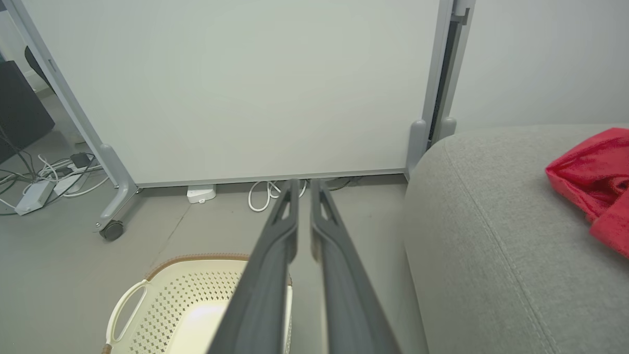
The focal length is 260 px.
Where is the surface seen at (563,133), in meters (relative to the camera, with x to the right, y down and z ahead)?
(0.375, -0.066, 0.377)

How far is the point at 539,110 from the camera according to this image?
0.667m

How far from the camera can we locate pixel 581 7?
20.16 inches

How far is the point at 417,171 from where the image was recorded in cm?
47.9

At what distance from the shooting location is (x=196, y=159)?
791mm

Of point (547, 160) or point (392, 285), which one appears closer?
point (547, 160)

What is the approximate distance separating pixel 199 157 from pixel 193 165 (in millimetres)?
42

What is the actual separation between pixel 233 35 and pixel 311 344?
2.261 ft

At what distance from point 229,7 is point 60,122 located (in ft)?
6.286

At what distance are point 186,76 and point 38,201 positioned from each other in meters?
0.890

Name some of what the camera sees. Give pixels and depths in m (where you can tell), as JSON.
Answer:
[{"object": "basket", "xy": [183, 300], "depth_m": 0.543}, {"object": "clothing", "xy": [594, 180]}, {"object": "seat", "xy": [495, 211], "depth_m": 0.290}]

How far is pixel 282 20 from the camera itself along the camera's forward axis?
0.553 metres

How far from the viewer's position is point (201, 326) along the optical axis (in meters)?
0.534

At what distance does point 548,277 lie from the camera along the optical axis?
0.220m

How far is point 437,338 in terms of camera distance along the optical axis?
1.107 ft

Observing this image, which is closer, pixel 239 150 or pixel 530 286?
pixel 530 286

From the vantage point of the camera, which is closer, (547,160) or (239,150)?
(547,160)

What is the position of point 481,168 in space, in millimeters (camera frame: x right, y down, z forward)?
(225, -11, 347)
